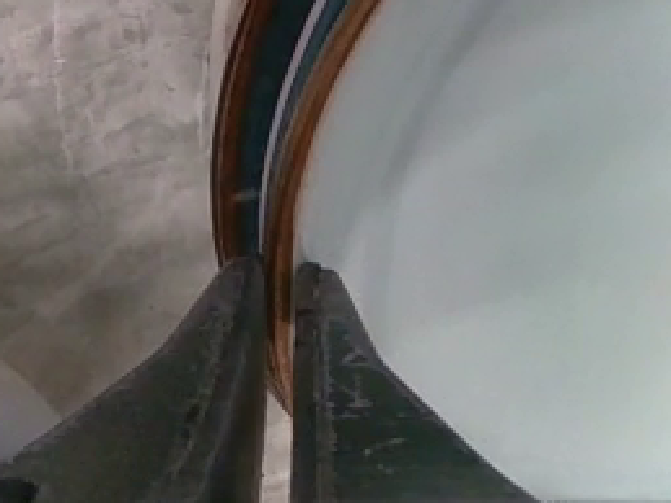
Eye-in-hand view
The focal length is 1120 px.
Operator: What's the straight distance from point (392,58) over to point (42,366), in cm? Answer in a sentence.
Robot: Point (392,58) and point (42,366) are 11.8 cm apart.
Operator: Depth check: which is nearer the camera, point (392,58) or point (480,364)? Answer in a sentence.
Robot: The nearer to the camera, of point (392,58) and point (480,364), is point (392,58).
Operator: What distance is point (431,325) from the camera at, in cm? Answer in a sentence.
Robot: The distance from the camera to point (431,325) is 18.2 cm.
Operator: How big is the depth gap between point (110,348) and point (503,234), in cm? Answer in a sentence.
Robot: Along the optical axis, point (110,348) is offset behind point (503,234) by 5.4 cm.
